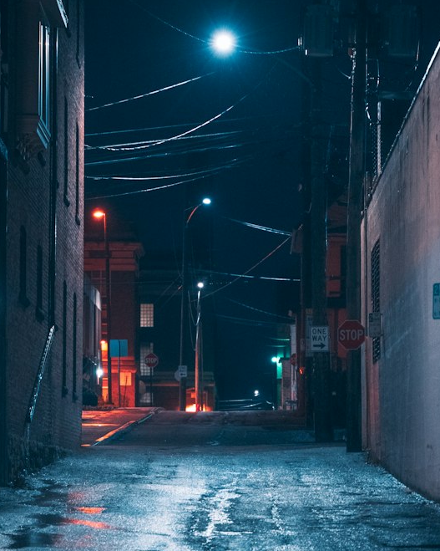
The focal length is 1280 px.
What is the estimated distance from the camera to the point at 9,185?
21.0 m

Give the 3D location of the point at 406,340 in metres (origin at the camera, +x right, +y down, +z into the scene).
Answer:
(2.89, 1.01, 19.90)

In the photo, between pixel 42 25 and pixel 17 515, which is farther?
pixel 42 25

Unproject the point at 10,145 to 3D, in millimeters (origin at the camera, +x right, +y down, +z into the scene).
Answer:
(-3425, -2114, 21017)

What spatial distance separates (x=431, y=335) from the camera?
16720mm

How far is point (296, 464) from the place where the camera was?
23951 millimetres

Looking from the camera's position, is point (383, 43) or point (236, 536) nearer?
point (236, 536)

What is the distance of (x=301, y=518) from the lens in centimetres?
1395

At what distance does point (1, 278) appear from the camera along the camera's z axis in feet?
64.3

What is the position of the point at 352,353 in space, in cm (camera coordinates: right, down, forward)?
(302, 176, 2911)

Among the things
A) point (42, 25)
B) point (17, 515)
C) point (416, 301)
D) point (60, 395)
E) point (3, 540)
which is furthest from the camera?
point (60, 395)

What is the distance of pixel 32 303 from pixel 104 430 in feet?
55.1

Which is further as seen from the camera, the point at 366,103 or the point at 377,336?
the point at 366,103

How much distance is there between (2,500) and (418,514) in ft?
19.1

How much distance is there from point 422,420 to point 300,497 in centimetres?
211

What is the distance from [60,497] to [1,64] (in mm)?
7235

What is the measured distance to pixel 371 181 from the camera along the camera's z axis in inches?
1111

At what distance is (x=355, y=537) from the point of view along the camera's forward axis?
12.1 meters

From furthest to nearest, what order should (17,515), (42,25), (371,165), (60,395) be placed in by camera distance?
(371,165) > (60,395) > (42,25) > (17,515)

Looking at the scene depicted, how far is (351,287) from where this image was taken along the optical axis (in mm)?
28529

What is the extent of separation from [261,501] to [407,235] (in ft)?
17.0

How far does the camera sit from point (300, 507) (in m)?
15.3

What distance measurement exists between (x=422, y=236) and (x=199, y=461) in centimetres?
853
